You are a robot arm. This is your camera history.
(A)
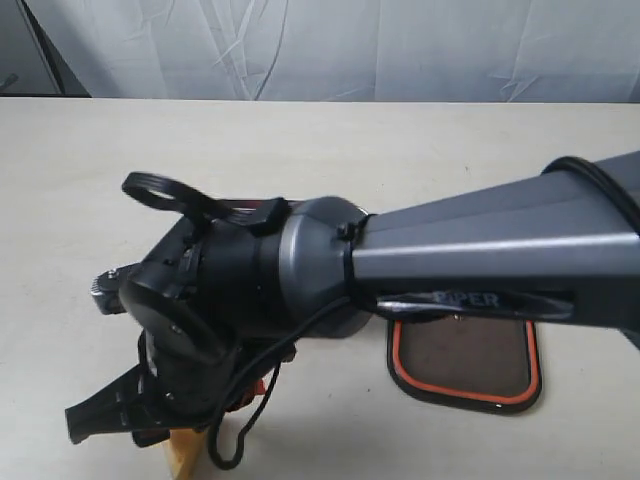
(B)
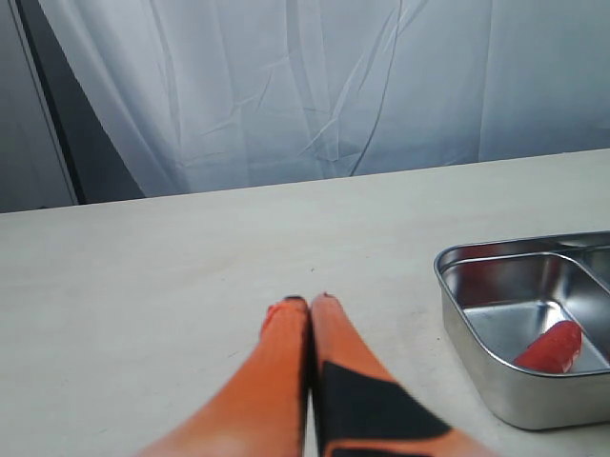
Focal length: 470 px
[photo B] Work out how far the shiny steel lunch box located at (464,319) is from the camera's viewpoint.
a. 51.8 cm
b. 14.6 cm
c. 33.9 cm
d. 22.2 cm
c
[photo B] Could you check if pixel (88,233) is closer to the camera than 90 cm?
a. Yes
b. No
a
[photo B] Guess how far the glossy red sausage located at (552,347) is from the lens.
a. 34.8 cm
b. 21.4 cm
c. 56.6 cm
a
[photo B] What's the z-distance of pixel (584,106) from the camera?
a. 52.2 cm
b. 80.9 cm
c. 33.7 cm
b
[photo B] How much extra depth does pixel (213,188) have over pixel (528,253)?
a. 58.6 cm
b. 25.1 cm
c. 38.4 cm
c
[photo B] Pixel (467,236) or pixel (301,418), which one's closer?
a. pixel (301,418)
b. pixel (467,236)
a
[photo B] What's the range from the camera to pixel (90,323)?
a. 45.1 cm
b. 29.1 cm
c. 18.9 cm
a
